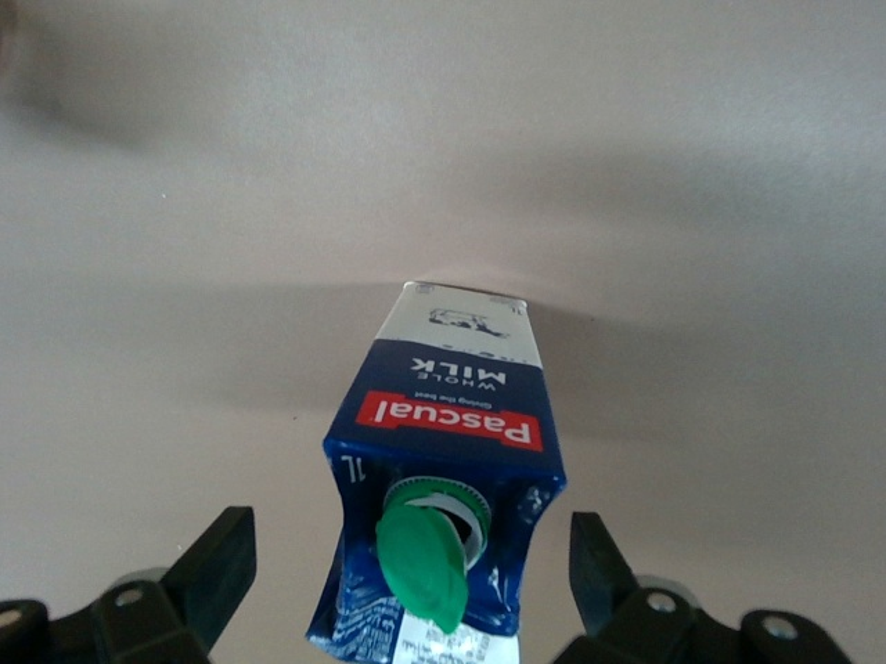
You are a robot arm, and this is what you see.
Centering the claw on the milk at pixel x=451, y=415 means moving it 1.2 cm to the right and 3.7 cm up.
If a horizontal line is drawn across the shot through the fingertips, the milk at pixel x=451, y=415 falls above it.
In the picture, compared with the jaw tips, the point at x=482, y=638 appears lower.
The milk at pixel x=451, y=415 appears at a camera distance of 17.0 cm.
